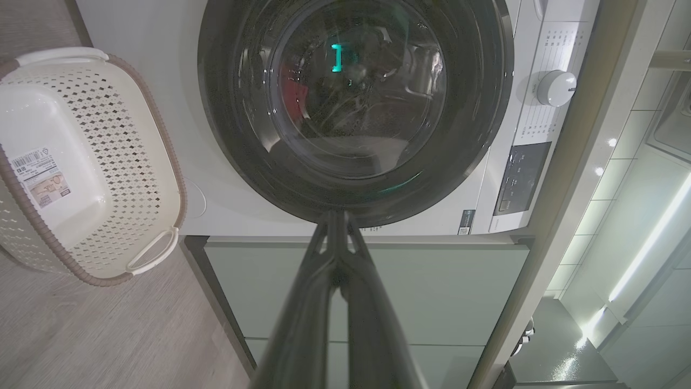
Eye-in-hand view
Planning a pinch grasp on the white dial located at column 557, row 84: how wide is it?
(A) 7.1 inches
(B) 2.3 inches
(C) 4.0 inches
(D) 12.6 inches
B
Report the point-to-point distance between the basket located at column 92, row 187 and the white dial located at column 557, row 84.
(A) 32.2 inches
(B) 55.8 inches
A
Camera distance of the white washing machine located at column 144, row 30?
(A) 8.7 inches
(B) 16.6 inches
B
